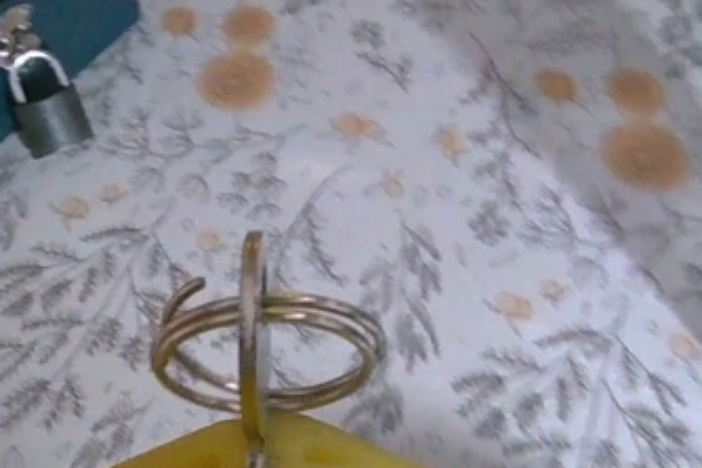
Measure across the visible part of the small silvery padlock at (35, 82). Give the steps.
Real size ≈ 6.8 cm
Edges: (7, 12), (61, 147)
Size in pixels = √((61 − 7)² + (147 − 12)²) = 145 px
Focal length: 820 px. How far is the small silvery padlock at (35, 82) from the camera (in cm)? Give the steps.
Distance = focal length × real size / size in pixels = 820 × 6.8 / 145 = 38.5 cm
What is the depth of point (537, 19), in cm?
44.2
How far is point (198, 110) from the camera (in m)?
0.418
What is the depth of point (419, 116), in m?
0.408
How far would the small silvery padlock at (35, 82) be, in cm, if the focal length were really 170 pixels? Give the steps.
Distance = focal length × real size / size in pixels = 170 × 6.8 / 145 = 8.0 cm
